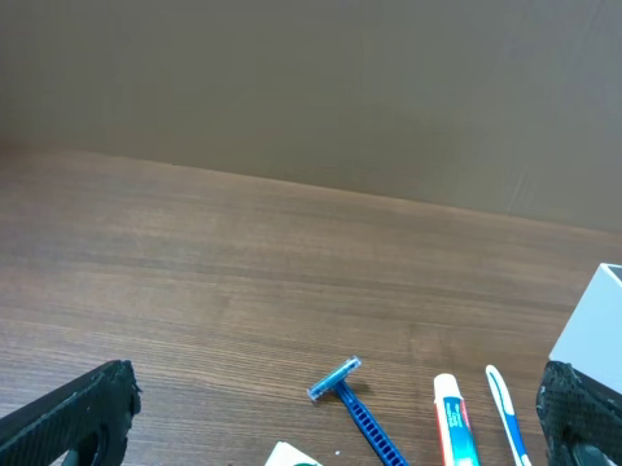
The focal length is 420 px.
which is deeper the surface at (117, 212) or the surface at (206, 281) The surface at (117, 212).
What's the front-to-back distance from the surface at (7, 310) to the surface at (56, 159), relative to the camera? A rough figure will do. 0.25 m.
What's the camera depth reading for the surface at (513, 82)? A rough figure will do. 0.53 m.
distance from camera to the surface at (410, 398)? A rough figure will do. 0.31 m.
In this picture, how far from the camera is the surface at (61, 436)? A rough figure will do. 0.07 m.
